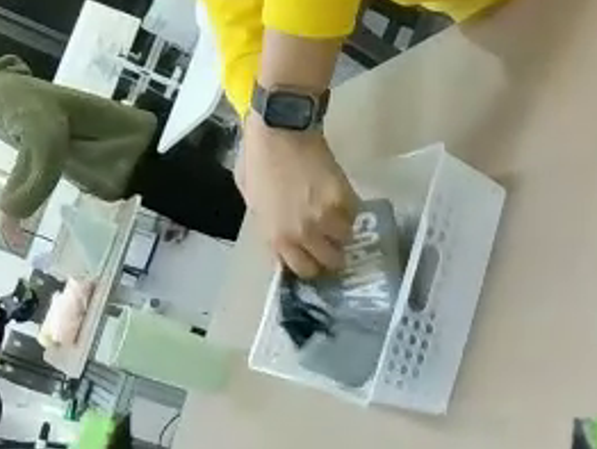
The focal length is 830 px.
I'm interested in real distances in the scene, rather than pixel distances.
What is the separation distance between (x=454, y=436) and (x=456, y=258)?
140mm

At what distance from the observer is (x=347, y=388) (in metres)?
0.658

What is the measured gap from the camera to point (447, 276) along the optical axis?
2.118 feet

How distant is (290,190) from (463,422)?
22.7 centimetres

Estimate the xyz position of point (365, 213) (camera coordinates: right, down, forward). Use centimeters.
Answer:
(5.6, -0.9, 69.3)

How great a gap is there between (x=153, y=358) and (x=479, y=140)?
58.1cm

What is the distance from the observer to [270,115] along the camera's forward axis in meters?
0.658

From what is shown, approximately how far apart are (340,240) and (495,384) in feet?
0.555

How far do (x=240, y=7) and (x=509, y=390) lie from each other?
1.649ft

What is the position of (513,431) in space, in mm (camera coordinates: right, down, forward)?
(150, 146, 553)

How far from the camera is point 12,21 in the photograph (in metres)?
4.612

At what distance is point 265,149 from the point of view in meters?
0.667

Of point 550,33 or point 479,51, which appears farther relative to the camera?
point 479,51

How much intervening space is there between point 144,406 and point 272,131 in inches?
89.36

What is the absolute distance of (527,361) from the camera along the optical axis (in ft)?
1.869

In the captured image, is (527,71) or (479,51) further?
(479,51)

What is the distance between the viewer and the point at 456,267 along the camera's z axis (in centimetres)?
65.0

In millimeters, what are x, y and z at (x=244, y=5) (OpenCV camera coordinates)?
(-57, -233, 861)

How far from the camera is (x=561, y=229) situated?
0.587 m

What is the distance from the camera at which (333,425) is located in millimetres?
811
